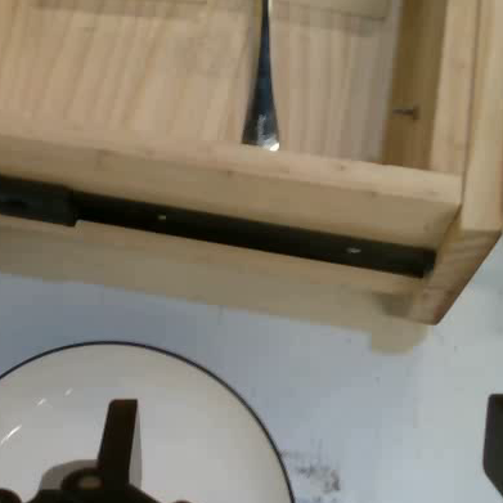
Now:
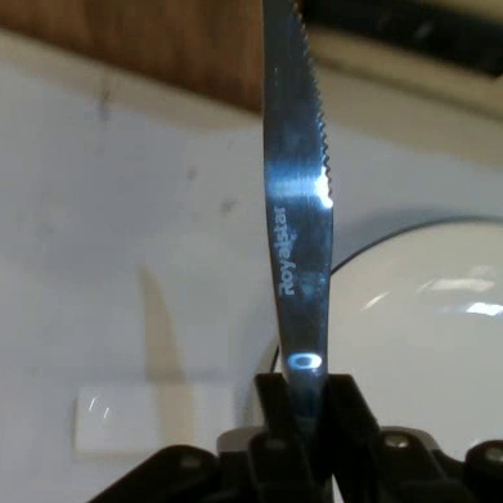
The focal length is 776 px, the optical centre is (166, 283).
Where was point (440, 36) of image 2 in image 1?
[14, 201]
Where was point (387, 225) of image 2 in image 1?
[31, 356]
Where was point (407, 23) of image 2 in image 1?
out of view
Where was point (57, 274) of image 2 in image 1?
out of view
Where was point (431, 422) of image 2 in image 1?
out of view
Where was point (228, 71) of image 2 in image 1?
out of view
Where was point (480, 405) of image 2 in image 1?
out of view
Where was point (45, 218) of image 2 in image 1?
out of view
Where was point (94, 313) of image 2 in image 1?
out of view
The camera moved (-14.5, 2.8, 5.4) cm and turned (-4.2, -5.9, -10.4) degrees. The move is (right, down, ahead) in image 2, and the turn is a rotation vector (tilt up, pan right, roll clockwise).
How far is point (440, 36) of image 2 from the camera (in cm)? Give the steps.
Match in image 1: (14, 201)
Lens distortion: small
With the camera's turn undone = (14, 201) rotated by (4.2, 5.9, 10.4) degrees = (116, 126)
Disparity in x = 116 − 440 = -324 px
Pixels from centre = 116 − 166 = -50 px
Depth = (focal length × move right − pixels from centre × move ahead) / disparity = (776 × (-14.5) − (-50) × 5.4) / (-324) = (-11252 − (-270)) / (-324) = -10982 / (-324) = 33.9 cm
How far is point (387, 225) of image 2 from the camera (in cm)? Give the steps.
Match in image 1: (31, 356)
Lens distortion: small
With the camera's turn undone = (31, 356) rotated by (4.2, 5.9, 10.4) degrees = (106, 281)
Disparity in x = 106 − 387 = -281 px
Pixels from centre = 106 − 166 = -60 px
Depth = (focal length × move right − pixels from centre × move ahead) / disparity = (776 × (-14.5) − (-60) × 5.4) / (-281) = (-11252 − (-324)) / (-281) = -10928 / (-281) = 38.9 cm
